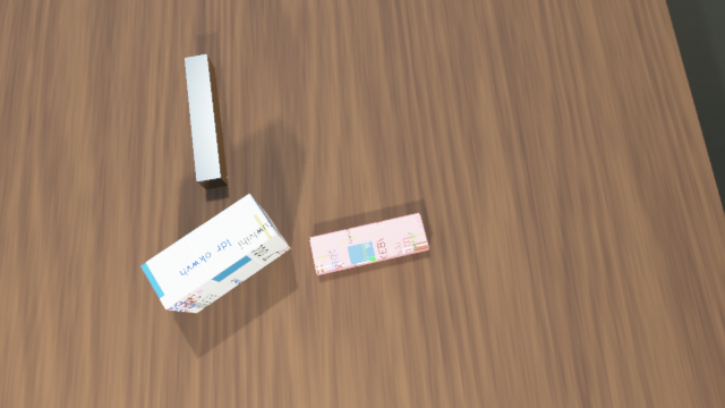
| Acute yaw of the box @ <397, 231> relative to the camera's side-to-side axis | 13° |
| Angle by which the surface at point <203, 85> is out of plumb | 89° |
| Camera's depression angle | 75° |
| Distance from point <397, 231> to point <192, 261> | 5.7in |
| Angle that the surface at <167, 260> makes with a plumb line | 90° |
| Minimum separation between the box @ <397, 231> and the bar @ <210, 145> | 3.1in |
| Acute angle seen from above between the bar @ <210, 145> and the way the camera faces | 6° |
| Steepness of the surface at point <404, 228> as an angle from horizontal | 0° |
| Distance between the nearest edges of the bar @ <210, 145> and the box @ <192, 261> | 1.5in |
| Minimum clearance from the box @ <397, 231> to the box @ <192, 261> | 0.6in |
